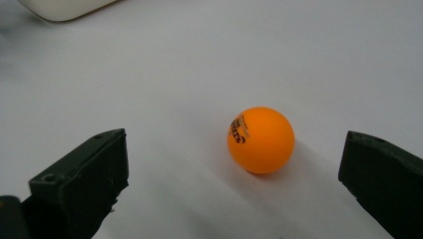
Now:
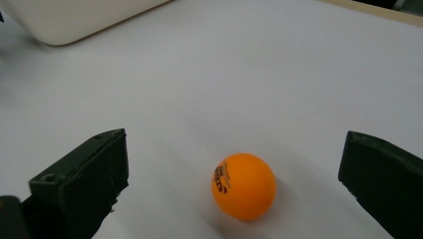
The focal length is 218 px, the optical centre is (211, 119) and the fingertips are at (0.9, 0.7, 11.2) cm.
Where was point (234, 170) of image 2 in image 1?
[252, 120]
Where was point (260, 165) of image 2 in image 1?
[279, 117]
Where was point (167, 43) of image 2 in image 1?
[170, 17]
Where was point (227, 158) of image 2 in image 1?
[244, 111]
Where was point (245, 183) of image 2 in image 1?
[265, 132]
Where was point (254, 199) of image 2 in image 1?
[274, 148]
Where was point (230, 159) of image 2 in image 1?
[248, 112]
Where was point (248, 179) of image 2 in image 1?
[268, 128]
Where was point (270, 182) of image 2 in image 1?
[290, 133]
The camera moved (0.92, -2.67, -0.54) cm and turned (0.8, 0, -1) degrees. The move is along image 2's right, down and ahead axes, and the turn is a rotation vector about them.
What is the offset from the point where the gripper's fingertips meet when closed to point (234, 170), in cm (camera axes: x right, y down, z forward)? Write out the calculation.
In image 1: (252, 120)
Lens distortion: small
Without the rotation = (252, 120) rotated by (-0.8, 0, 1) degrees = (252, 124)
Disparity in y = 124 − 170 = -46 px
Pixels from centre = 124 − 119 = 5 px
Depth = (focal length × move down − pixels from centre × move ahead) ÷ disparity = (218 × (-2.67) − 5 × (-0.54)) ÷ (-46) = (-582.06 − (-2.7)) ÷ (-46) = -579.36 ÷ (-46) = 12.6 cm
Right of the camera = (x − centre x) × depth ÷ focal length = (234 − 211) × 12.6 ÷ 218 = 1.3 cm
Down from the camera = (y − centre y) × depth ÷ focal length = (170 − 119) × 12.6 ÷ 218 = 2.9 cm
From the fingertips = (right, down, depth) − fingertips = (1.3, 2.9, 12.6) − (0.9, 0.7, 11.2) = (0.4, 2.2, 1.4) cm
Is that point where the fingertips would close? no
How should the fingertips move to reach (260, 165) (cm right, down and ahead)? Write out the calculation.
In image 1: (279, 117)
Lens distortion: small
Without the rotation = (279, 117) rotated by (-0.8, 0, 1) degrees = (279, 121)
Disparity in y = 121 − 165 = -44 px
Pixels from centre = 121 − 119 = 2 px
Depth = (focal length × move down − pixels from centre × move ahead) ÷ disparity = (218 × (-2.67) − 2 × (-0.54)) ÷ (-44) = (-582.06 − (-1.08)) ÷ (-44) = -580.98 ÷ (-44) = 13.2 cm
Right of the camera = (x − centre x) × depth ÷ focal length = (260 − 211) × 13.2 ÷ 218 = 3.0 cm
Down from the camera = (y − centre y) × depth ÷ focal length = (165 − 119) × 13.2 ÷ 218 = 2.8 cm
From the fingertips = (right, down, depth) − fingertips = (3.0, 2.8, 13.2) − (0.9, 0.7, 11.2) = (2.1, 2.1, 2.0) cm
Is that point where the fingertips would close? no
